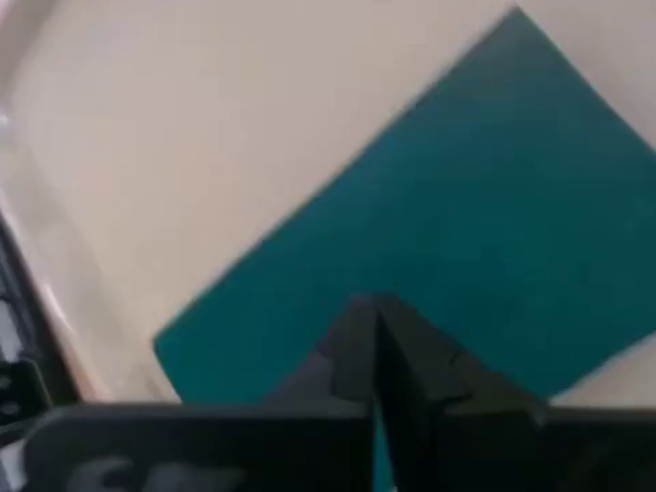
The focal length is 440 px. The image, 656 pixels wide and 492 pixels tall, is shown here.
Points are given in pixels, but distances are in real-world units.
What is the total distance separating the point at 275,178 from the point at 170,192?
7.1cm

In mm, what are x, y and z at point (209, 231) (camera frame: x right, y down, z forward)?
(-65, -8, 240)

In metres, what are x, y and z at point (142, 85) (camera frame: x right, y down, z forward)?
(-0.114, -0.099, 0.269)

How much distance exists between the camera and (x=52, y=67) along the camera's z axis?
0.308 meters

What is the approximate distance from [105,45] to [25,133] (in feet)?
0.312

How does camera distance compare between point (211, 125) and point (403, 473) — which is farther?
point (211, 125)

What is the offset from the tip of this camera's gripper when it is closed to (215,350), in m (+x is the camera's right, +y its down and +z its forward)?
(-0.061, 0.030, 0.090)

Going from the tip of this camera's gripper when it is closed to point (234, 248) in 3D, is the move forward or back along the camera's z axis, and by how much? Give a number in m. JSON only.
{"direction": "forward", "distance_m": 0.123}

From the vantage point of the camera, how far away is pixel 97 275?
0.907ft

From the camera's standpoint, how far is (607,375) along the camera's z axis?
159 millimetres

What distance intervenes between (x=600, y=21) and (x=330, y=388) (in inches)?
7.18

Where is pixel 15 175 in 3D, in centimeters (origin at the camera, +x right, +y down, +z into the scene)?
(-22.6, -5.1, 31.4)

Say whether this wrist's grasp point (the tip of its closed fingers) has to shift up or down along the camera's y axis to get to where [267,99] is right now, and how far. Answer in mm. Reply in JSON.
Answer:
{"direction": "up", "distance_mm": 95}

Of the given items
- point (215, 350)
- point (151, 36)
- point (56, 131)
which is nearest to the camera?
point (215, 350)

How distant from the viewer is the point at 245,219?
0.757 ft

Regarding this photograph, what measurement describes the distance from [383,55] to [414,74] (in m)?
0.019

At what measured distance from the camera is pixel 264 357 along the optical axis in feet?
0.625

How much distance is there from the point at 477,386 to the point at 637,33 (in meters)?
0.169

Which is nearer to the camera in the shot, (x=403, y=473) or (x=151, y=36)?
(x=403, y=473)

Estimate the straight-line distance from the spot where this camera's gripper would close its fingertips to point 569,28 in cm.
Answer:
14.7

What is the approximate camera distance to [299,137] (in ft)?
0.722

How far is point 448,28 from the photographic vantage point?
191 mm

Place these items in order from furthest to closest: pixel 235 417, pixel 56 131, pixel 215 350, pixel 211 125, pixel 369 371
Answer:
pixel 56 131 → pixel 211 125 → pixel 215 350 → pixel 369 371 → pixel 235 417

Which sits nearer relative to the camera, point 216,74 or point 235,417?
point 235,417

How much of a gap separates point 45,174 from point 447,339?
0.322 meters

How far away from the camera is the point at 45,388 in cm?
28.5

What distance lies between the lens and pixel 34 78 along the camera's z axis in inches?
12.44
